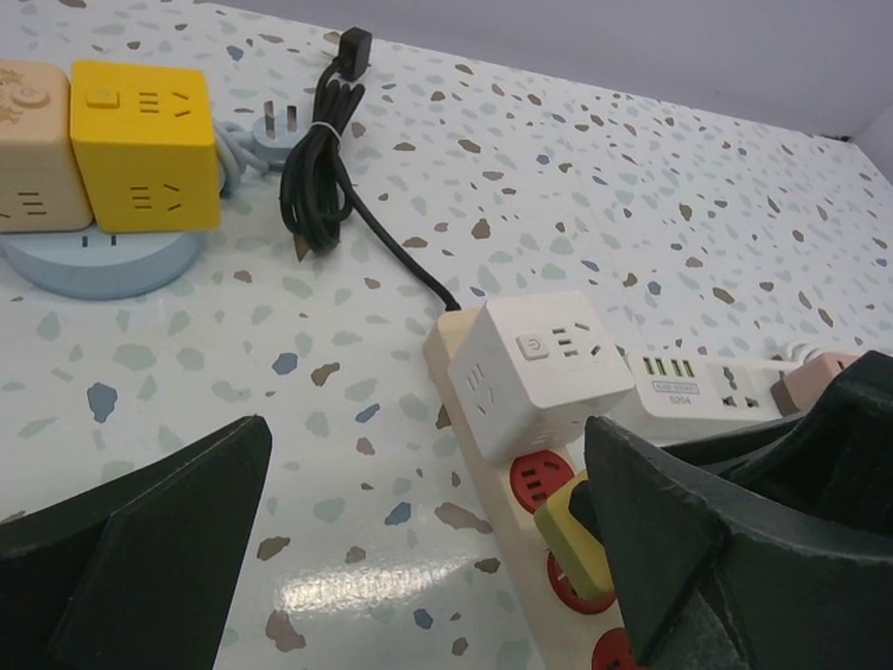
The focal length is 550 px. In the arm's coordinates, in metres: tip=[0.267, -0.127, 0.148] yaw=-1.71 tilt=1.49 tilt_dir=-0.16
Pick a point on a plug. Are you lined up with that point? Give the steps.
Plug: at (355, 45)
Going straight down, the gripper lands at: (353, 563)
Gap right in the picture ≈ -0.050 m
Gap up in the picture ≈ 0.394 m
Picture right, in the arm's axes = (cos(yaw), sin(yaw)) = (cos(-1.71), sin(-1.71)) = (-0.139, -0.990)
Picture up, in the arm's axes = (-sin(yaw), cos(yaw)) = (0.990, -0.139)
Move = gap right × picture right + gap up × picture up = -0.050 × (-0.139, -0.990) + 0.394 × (0.990, -0.139) = (0.397, -0.005) m
Target = tip + move = (0.267, -0.127) + (0.397, -0.005) = (0.664, -0.132) m
Distance to move = √(0.397² + (-0.005)²) = 0.397 m
Lined up (within 0.02 m)? 0.397 ≥ 0.02, so no
